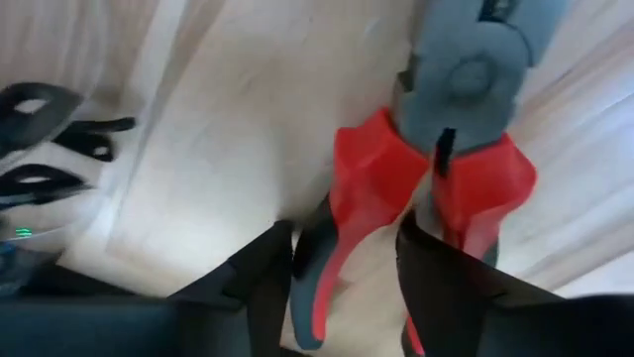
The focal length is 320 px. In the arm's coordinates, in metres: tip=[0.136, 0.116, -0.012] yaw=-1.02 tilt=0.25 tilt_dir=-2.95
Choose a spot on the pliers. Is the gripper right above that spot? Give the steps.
Pliers: at (436, 169)
Spot straight below the gripper: (349, 237)
Gap right in the picture ≈ 0.019 m
Gap up in the picture ≈ 0.038 m
Picture right, in the arm's axes = (cos(yaw), sin(yaw)) = (cos(-1.02), sin(-1.02)) = (0.523, -0.852)
Picture up, in the arm's axes = (-sin(yaw), cos(yaw)) = (0.852, 0.523)
Move = gap right × picture right + gap up × picture up = 0.019 × (0.523, -0.852) + 0.038 × (0.852, 0.523) = (0.042, 0.004) m
New position = tip + move = (0.136, 0.116) + (0.042, 0.004) = (0.178, 0.120) m
Distance to move = √(0.042² + 0.004²) = 0.042 m
Lined up (within 0.02 m)? 0.042 ≥ 0.02, so no
